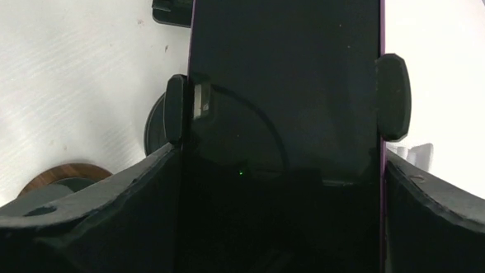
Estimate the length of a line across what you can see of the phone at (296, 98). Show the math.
True size ≈ 6.1 cm
Endpoints: (194, 97), (375, 100)
Size in pixels = √((375 - 194)² + (100 - 97)²) = 181 px
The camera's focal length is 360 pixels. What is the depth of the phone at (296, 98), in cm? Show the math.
Distance from the camera = focal length · true size / size in pixels = 360 · 6.1 / 181 = 12.1 cm
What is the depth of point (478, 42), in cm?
51.9
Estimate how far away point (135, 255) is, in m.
0.09
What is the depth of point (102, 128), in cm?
33.2
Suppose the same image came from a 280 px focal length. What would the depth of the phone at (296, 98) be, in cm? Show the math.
Distance from the camera = focal length · true size / size in pixels = 280 · 6.1 / 181 = 9.4 cm
